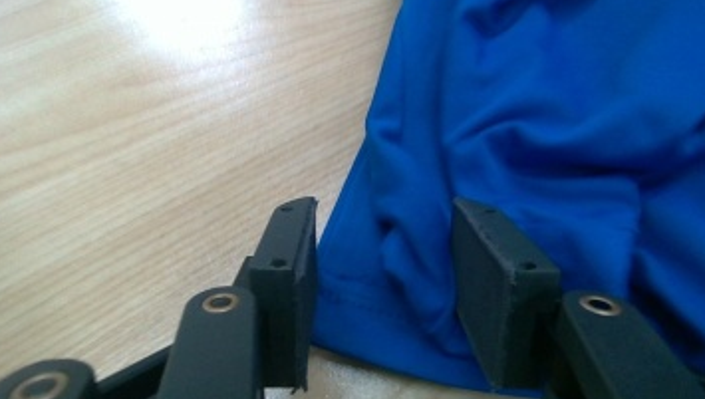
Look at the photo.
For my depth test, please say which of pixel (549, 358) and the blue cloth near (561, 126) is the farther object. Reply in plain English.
Checking pixel (549, 358) against the blue cloth near (561, 126), the farther from the camera turns out to be the blue cloth near (561, 126).

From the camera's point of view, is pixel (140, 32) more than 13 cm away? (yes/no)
Yes

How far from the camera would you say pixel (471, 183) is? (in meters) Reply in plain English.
Measured from the camera, pixel (471, 183) is 0.101 m away.

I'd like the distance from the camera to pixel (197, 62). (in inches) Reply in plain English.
Pixel (197, 62) has a depth from the camera of 6.2 in.

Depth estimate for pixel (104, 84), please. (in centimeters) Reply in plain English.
The distance between the lens and pixel (104, 84) is 15.3 cm.

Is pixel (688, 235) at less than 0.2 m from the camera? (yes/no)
Yes

